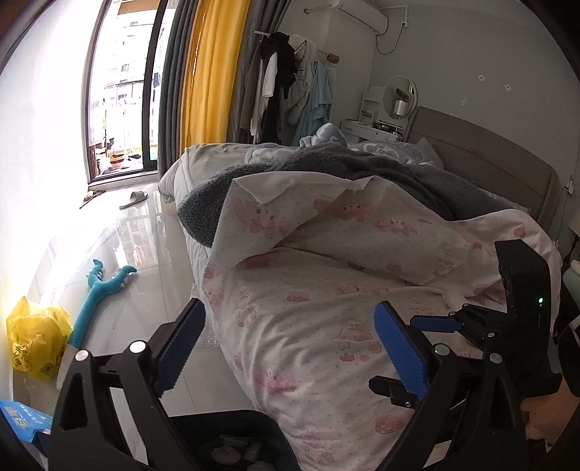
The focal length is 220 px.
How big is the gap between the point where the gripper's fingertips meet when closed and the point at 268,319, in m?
0.147

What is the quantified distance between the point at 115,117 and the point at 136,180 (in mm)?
1112

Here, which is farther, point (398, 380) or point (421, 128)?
point (421, 128)

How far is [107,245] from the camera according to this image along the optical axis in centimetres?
90.8

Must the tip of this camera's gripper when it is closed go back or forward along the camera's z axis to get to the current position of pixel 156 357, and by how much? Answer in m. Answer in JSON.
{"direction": "back", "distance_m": 0.062}

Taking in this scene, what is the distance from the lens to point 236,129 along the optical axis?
166.3cm

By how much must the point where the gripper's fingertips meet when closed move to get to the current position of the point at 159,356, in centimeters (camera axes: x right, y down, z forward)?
(-5.1, 1.2, -6.1)

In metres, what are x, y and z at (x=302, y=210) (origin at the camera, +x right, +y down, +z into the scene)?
(0.019, -0.039, 0.295)

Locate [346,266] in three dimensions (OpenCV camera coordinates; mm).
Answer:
(95, 44, 357)

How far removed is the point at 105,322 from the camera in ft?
1.869

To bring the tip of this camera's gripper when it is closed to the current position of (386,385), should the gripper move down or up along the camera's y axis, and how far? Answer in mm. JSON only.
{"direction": "down", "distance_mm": 70}

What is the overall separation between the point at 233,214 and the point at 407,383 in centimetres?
26.6

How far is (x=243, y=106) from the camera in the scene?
4.945 ft

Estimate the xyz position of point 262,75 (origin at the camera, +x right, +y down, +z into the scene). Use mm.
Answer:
(-194, -1263, 1361)

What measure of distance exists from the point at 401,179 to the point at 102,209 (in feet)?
5.790

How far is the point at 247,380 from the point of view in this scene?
0.291 meters

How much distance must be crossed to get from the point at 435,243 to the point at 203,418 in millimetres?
474

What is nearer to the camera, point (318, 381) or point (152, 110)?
point (318, 381)

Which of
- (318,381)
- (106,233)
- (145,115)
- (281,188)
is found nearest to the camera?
(318,381)

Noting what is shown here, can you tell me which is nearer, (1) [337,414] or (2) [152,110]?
(1) [337,414]

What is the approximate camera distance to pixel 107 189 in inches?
57.83

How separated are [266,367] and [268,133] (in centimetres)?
178.3

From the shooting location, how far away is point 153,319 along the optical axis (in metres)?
0.650

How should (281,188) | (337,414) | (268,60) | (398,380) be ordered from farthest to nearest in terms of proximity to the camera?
(268,60) → (281,188) → (337,414) → (398,380)

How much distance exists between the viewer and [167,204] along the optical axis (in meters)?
1.368

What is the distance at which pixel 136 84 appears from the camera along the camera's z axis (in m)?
1.475

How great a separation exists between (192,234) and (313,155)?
23.3 cm
